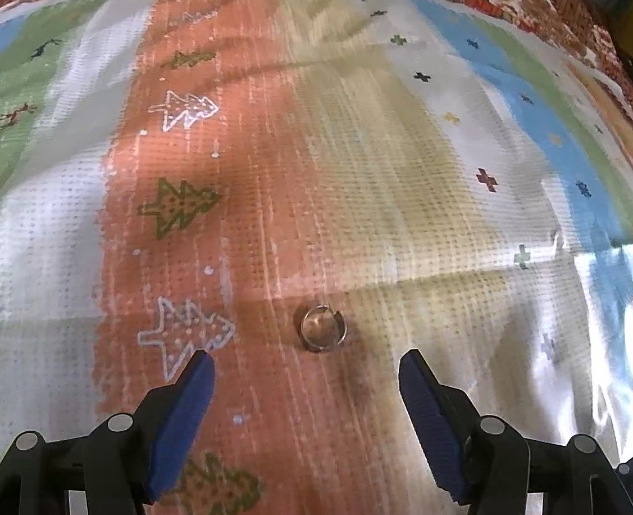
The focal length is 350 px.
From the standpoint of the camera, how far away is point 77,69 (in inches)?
7.56

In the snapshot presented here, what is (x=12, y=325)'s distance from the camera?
0.371 ft

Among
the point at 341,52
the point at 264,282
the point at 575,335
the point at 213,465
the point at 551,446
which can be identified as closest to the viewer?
the point at 551,446

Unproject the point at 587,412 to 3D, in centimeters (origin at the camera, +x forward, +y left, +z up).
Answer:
(15.2, -17.3, -9.5)

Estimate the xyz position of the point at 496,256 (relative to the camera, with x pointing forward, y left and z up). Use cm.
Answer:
(18.2, -10.5, 0.1)

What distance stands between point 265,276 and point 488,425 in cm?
11.1

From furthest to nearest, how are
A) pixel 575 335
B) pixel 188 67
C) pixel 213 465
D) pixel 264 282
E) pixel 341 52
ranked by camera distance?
pixel 341 52 > pixel 188 67 > pixel 575 335 > pixel 264 282 > pixel 213 465

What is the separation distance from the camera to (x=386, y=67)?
25.1 cm

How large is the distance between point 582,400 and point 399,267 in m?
0.152

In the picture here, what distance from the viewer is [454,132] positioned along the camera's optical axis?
0.739 ft

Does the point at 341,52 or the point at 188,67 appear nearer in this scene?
the point at 188,67

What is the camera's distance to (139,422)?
71 mm

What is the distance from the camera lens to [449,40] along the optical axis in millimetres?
317

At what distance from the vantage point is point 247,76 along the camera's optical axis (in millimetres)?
214

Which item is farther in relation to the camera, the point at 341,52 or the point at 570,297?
the point at 341,52

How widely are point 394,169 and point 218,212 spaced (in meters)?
0.104

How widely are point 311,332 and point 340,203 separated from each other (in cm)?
6.9

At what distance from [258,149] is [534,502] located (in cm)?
25.4

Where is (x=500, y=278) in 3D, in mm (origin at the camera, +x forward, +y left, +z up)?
(177, -105, -11)

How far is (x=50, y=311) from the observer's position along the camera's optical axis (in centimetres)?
12.2

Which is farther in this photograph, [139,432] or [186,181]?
[186,181]

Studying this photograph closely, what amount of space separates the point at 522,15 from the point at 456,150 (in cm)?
63.3

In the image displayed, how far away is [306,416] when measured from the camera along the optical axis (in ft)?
0.426
